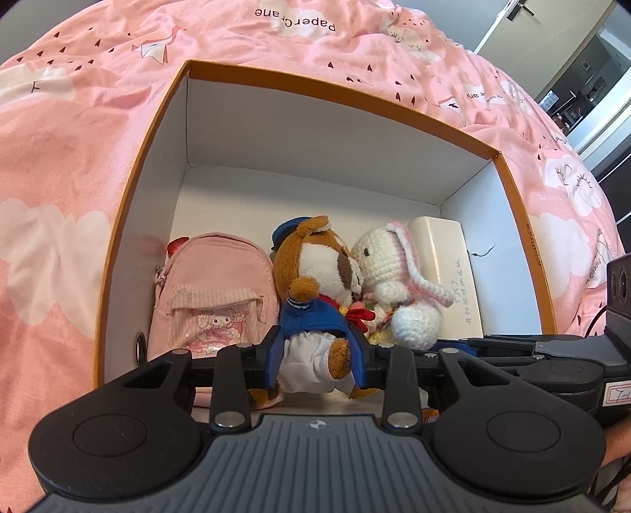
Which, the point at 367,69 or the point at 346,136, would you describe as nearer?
the point at 346,136

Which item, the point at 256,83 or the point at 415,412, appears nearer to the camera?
the point at 415,412

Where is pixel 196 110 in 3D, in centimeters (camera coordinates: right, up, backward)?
(-9.6, 12.2, -19.9)

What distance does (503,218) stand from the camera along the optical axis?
24.3cm

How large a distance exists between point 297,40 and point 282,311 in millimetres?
514

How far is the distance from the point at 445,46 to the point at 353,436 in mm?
1088

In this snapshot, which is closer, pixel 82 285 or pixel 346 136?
pixel 82 285

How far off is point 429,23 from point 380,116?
88.8 centimetres

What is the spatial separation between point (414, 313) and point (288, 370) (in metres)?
0.09

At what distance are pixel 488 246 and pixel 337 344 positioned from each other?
208 millimetres

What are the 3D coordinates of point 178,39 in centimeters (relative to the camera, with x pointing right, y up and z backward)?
(-22.0, 35.7, -33.0)

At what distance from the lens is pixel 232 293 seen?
179 millimetres

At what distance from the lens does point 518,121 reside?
58.1cm

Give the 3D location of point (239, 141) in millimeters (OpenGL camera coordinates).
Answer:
(-67, 107, -238)

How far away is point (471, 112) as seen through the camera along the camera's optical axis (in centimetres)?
49.1

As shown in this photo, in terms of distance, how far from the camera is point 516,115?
596mm

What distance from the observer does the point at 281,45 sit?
1.339ft

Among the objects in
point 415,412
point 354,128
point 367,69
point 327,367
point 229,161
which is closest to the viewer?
point 415,412

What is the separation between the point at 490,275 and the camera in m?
0.26

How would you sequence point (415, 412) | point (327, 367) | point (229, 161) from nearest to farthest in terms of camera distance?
point (415, 412)
point (327, 367)
point (229, 161)

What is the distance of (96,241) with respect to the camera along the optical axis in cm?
17.6

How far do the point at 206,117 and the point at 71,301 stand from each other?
178mm

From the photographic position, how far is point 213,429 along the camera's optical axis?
5.4 cm
